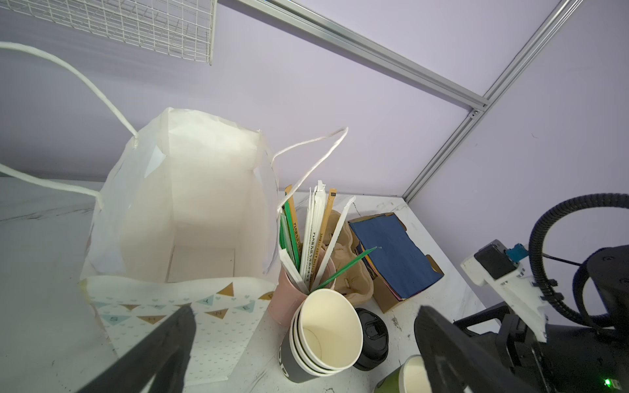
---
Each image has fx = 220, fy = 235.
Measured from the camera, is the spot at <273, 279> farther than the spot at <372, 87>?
No.

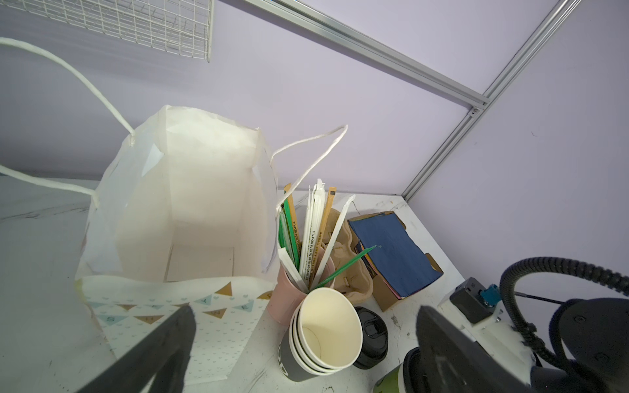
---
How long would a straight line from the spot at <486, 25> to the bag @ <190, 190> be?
Roughly 74.8cm.

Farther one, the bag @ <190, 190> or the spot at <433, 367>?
The bag @ <190, 190>.

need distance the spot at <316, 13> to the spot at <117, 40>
Roughly 32.8cm.

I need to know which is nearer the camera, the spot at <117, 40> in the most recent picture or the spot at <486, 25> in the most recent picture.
The spot at <117, 40> in the most recent picture.

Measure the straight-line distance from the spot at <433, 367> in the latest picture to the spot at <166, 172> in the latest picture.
Roughly 33.9cm.

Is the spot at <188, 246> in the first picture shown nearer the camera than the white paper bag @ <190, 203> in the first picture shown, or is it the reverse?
The white paper bag @ <190, 203> in the first picture shown.

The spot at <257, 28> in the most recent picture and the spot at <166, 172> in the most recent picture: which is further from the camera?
The spot at <257, 28> in the most recent picture.

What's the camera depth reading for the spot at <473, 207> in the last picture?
Roughly 73.7cm.

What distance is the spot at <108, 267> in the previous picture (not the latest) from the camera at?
Roughly 14.6cm.

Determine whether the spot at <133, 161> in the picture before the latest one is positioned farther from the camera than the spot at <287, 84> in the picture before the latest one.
No.

